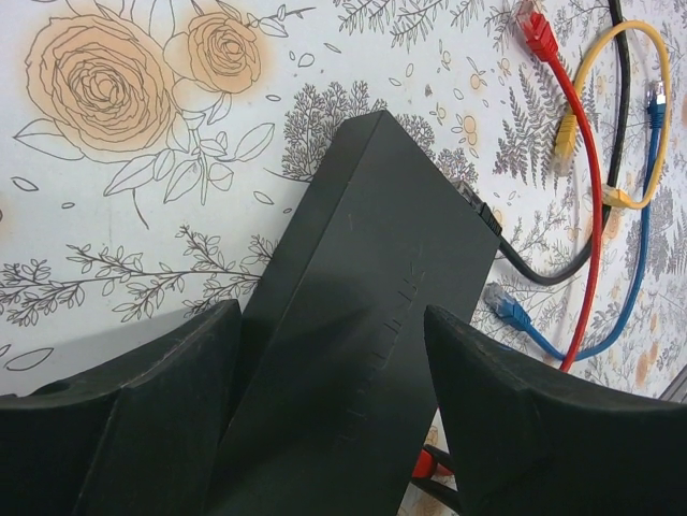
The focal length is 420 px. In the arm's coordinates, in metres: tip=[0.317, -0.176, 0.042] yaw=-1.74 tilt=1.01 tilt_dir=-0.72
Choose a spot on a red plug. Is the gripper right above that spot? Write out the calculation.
Red plug: at (532, 22)
Spot straight below the gripper: (331, 312)
Offset right in the image ≈ 0.161 m
Offset up in the image ≈ 0.154 m
Image right, in the arm's axes = (cos(yaw), sin(yaw)) = (cos(-1.74), sin(-1.74)) = (-0.168, -0.986)
Image up, in the arm's axes = (-sin(yaw), cos(yaw)) = (0.986, -0.168)
Move = offset right × image right + offset up × image up = 0.161 × (-0.168, -0.986) + 0.154 × (0.986, -0.168) = (0.125, -0.185) m
New position = tip + move = (0.317, -0.176) + (0.125, -0.185) = (0.442, -0.361) m
Distance to move = √(0.125² + (-0.185)²) = 0.223 m
Lined up (within 0.02 m)? 0.223 ≥ 0.02, so no
